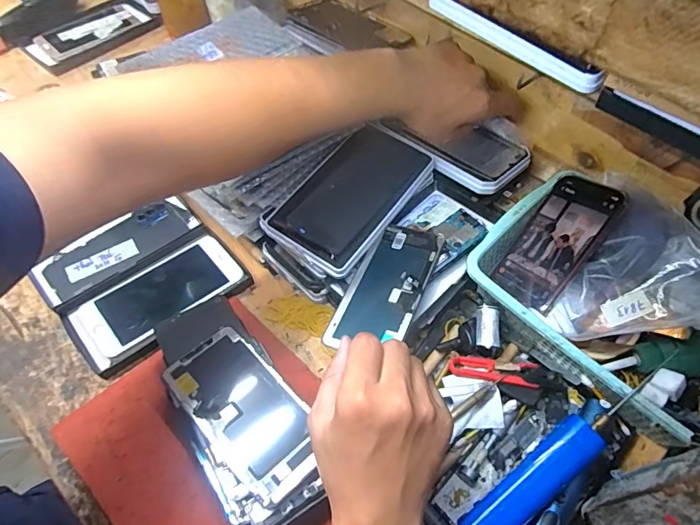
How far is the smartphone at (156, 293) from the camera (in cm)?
48.9
